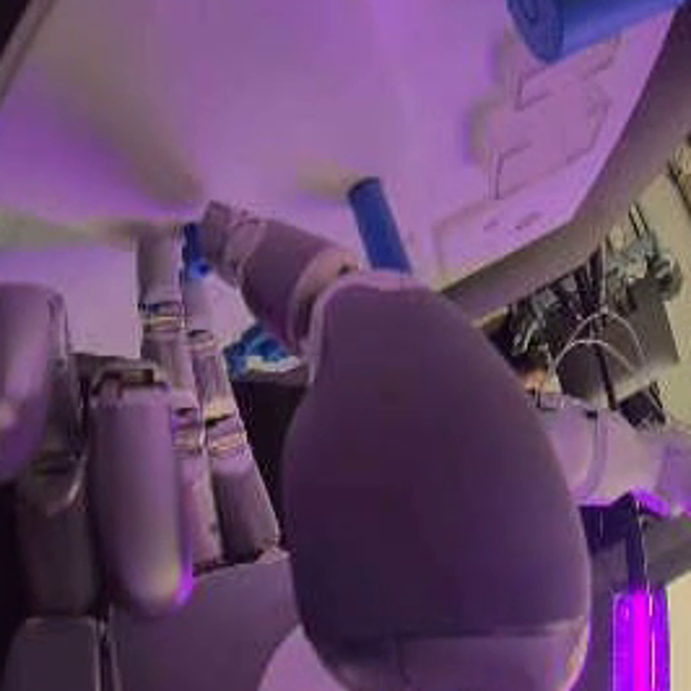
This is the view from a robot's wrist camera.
**Question:** Give a pixel on a small blue peg, and its distance along the optical axis in mm.
**Answer:** (380, 224), 139mm

